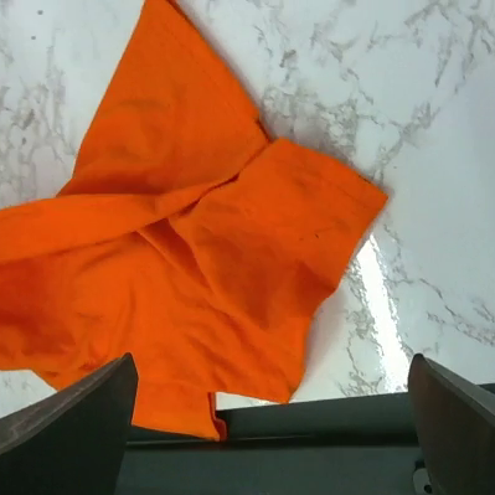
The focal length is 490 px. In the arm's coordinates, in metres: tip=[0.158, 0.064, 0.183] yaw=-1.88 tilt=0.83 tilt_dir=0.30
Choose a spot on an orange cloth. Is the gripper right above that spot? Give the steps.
Orange cloth: pixel (189, 251)
Spot straight below the gripper: (424, 279)
Error right in the image ≈ -0.173 m
Error up in the image ≈ 0.008 m
Image right, in the arm's axes = (cos(yaw), sin(yaw)) = (cos(-1.88), sin(-1.88)) = (-0.304, -0.953)
Image up, in the arm's axes = (-sin(yaw), cos(yaw)) = (0.953, -0.304)
Move = error right × image right + error up × image up = -0.173 × (-0.304, -0.953) + 0.008 × (0.953, -0.304) = (0.060, 0.162) m
New position = tip + move = (0.158, 0.064) + (0.060, 0.162) = (0.218, 0.226) m
Length of the move = √(0.060² + 0.162²) = 0.173 m
Lined up (within 0.02 m)? 0.173 ≥ 0.02, so no
